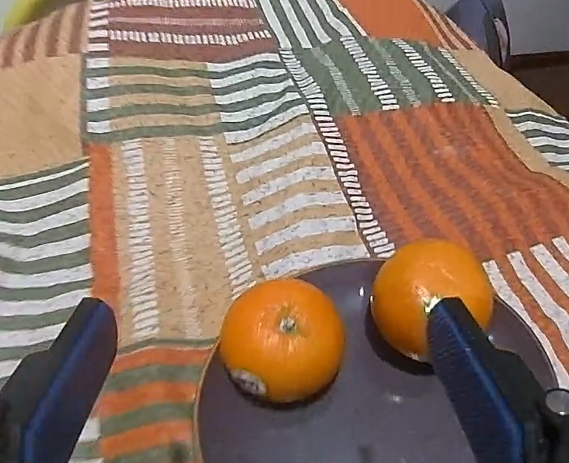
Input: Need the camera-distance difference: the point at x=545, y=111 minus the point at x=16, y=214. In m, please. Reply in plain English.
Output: My estimate is 0.150 m.
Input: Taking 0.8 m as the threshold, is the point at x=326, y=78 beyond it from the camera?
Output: no
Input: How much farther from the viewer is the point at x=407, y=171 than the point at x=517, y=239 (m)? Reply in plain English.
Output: The point at x=407, y=171 is 0.060 m farther back.
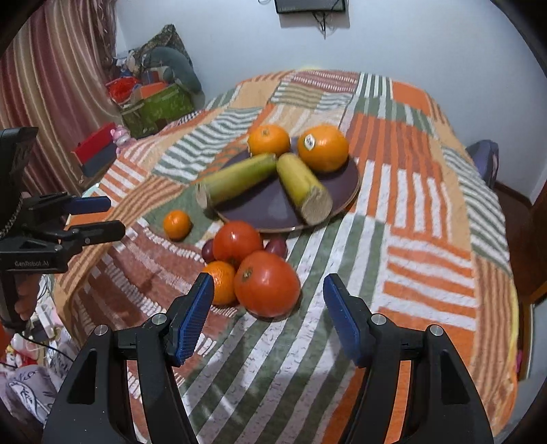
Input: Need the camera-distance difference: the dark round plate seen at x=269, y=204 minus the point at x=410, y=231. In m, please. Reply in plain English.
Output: My estimate is 0.060 m.
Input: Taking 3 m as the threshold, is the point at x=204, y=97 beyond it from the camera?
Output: no
